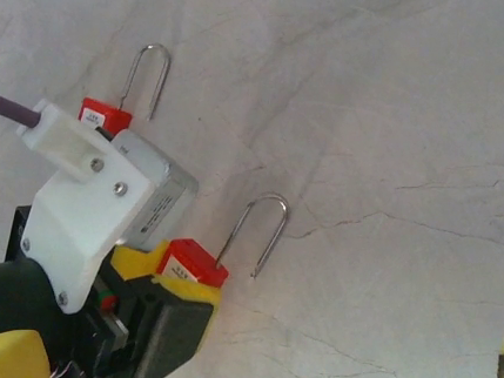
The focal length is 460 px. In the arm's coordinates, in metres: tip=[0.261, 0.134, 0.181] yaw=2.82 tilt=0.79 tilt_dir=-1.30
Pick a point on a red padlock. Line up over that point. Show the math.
Red padlock: pixel (98, 113)
Spot straight below the gripper: (432, 293)
Gap right in the picture ≈ -0.235 m
Gap up in the picture ≈ 0.132 m
Picture right, in the arm's axes = (cos(yaw), sin(yaw)) = (cos(2.82), sin(2.82)) = (-0.949, 0.316)
Picture up, in the arm's axes = (-sin(yaw), cos(yaw)) = (-0.316, -0.949)
Move = gap right × picture right + gap up × picture up = -0.235 × (-0.949, 0.316) + 0.132 × (-0.316, -0.949) = (0.181, -0.200) m
Goal = tip + move = (0.261, 0.134) + (0.181, -0.200) = (0.442, -0.066) m
Distance to move = √(0.181² + (-0.200)²) = 0.270 m
Lined up before moving (within 0.02 m)? 0.270 ≥ 0.02, so no
